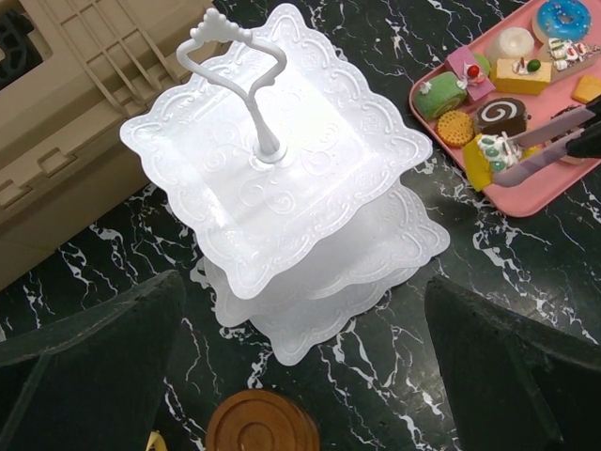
Prompt: For the point at <537, 282> and the point at <253, 23>, which is farther from the camera?
Response: point at <253, 23>

Prompt: How far away does the point at <446, 90> sit from the point where this was shot, in centimetres?
Response: 47.9

Prompt: From the camera's point of view, is the point at <134, 378> or the point at <75, 386> farther away?
Response: point at <134, 378>

Prompt: How far back is the point at <500, 212> relative to the point at <16, 430>, as seen by the camera, in centimetres?
Response: 42.6

Prompt: how far the point at <500, 212> from the point at <253, 23>
(Unit: centimetres)
Response: 42.7

Prompt: I'm wondering how far the point at <537, 282> is from the point at <446, 90>. (Unit: centimetres)
Response: 25.1

